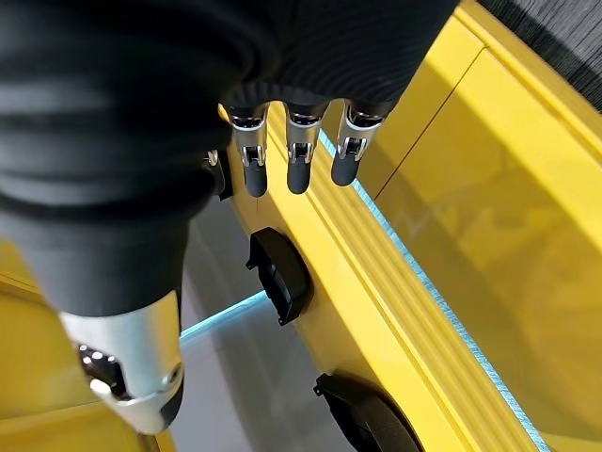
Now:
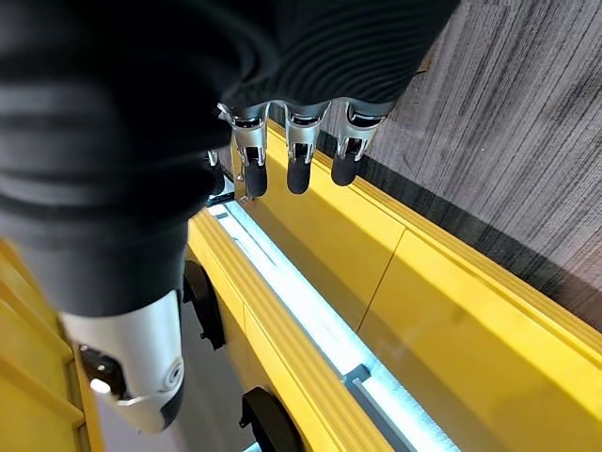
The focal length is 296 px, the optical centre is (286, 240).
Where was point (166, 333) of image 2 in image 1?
on the gripper
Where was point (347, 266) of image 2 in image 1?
hidden
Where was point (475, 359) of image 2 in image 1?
[517, 223]
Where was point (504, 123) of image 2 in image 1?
out of view
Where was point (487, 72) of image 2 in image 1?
out of view
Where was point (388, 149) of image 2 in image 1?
out of view
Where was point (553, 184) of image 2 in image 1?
out of view
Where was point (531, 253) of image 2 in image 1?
out of view
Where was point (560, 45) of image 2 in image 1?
out of view
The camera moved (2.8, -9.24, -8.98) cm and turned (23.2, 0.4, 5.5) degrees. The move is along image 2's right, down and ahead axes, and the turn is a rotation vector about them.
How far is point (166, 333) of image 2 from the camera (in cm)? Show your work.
Same point in image 1: it moves with the camera, so can't triangulate
Estimated depth ≈ 6.8 cm
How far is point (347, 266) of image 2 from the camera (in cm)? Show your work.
Same point in image 1: hidden, so can't triangulate
Estimated depth ≈ 84.4 cm
